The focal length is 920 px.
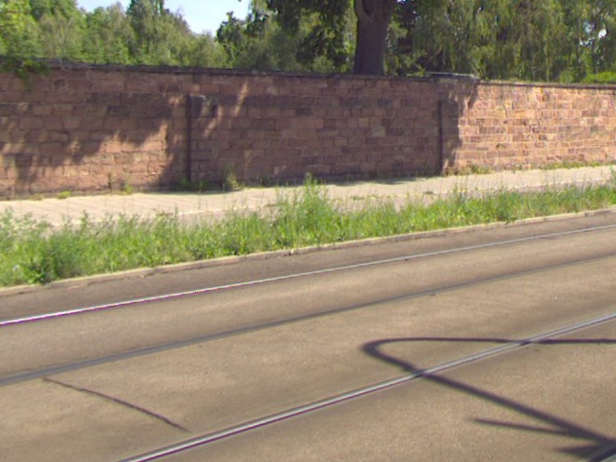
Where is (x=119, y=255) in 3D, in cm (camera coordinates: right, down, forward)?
(-168, 20, 863)

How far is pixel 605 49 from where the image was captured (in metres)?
50.7

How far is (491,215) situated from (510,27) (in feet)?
171

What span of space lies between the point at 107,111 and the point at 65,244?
20.6ft

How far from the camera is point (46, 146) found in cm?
1427

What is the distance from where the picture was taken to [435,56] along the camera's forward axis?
73377 mm

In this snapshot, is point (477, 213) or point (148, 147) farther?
point (148, 147)

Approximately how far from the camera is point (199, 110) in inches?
623

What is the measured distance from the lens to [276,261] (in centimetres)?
903

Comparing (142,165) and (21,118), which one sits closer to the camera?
(21,118)

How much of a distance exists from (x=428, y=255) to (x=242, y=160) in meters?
7.66

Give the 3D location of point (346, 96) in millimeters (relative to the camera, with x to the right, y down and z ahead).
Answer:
(749, -2508, 17757)

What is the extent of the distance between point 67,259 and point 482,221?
5386 mm

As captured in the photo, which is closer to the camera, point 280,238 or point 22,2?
point 280,238

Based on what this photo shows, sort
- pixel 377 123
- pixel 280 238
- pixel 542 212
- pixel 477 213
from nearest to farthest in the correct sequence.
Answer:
pixel 280 238 → pixel 477 213 → pixel 542 212 → pixel 377 123

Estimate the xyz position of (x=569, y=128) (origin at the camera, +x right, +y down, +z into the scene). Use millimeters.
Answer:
(6511, -2416, 22373)

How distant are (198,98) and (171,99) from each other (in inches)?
24.5

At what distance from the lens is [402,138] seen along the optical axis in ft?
61.7

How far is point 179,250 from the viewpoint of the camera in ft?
29.6

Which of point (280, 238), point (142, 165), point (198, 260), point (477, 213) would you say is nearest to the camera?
point (198, 260)

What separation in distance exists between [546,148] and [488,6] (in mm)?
42294

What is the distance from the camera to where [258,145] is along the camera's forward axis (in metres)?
16.7

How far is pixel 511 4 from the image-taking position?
59.5 metres
